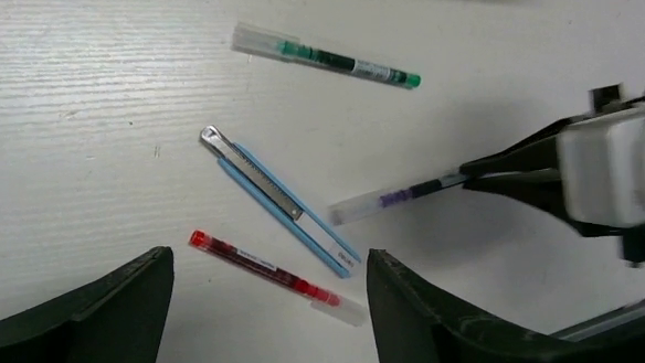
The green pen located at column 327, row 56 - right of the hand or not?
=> Yes
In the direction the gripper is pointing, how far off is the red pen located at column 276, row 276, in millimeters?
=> Around 64 mm forward.
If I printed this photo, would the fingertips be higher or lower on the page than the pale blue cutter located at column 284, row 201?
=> In the photo, the fingertips appear lower than the pale blue cutter located at column 284, row 201.
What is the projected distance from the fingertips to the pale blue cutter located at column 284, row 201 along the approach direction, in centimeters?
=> Still 10.1 cm.
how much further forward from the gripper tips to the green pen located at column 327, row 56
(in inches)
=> Approx. 7.0 in.
